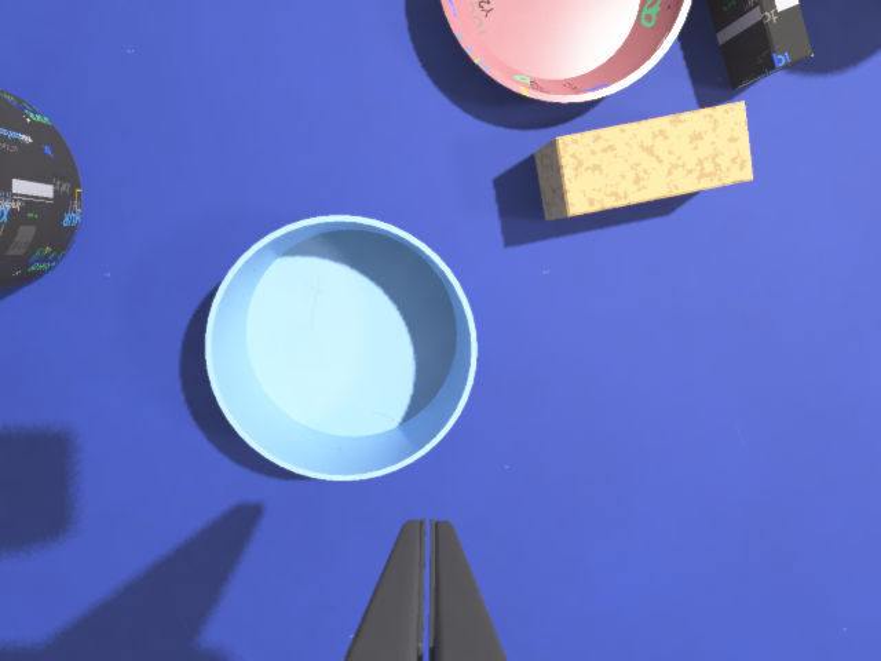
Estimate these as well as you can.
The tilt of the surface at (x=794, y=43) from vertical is 90 degrees.
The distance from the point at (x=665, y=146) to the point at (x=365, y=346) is 5.1in.
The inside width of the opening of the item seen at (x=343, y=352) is 3.4in.
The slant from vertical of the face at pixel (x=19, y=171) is 0 degrees.
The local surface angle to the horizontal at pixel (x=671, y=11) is 65 degrees.
